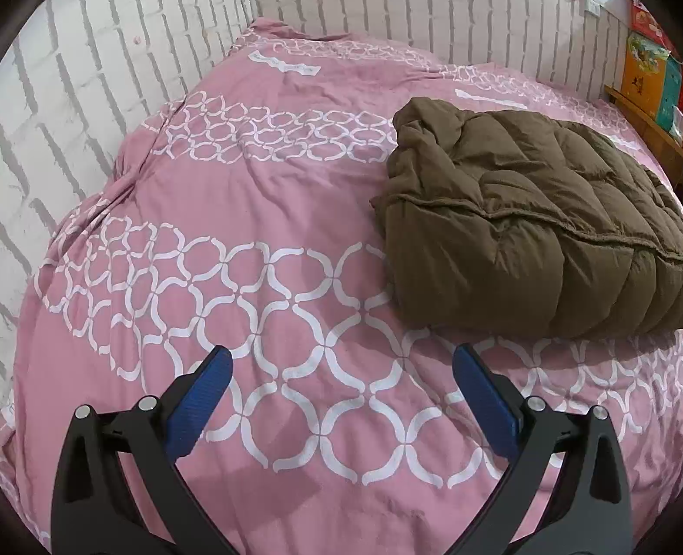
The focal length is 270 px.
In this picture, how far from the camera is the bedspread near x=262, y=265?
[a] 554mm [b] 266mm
[b] 266mm
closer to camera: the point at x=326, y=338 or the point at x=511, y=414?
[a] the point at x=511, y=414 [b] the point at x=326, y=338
[a] the point at x=511, y=414
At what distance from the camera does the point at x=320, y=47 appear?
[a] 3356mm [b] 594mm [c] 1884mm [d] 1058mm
[b] 594mm
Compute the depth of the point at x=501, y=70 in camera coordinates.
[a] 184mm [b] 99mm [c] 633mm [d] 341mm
[c] 633mm
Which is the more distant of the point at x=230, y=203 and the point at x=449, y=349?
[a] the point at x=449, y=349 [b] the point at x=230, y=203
[b] the point at x=230, y=203
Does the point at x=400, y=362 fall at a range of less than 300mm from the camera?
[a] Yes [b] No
[a] Yes
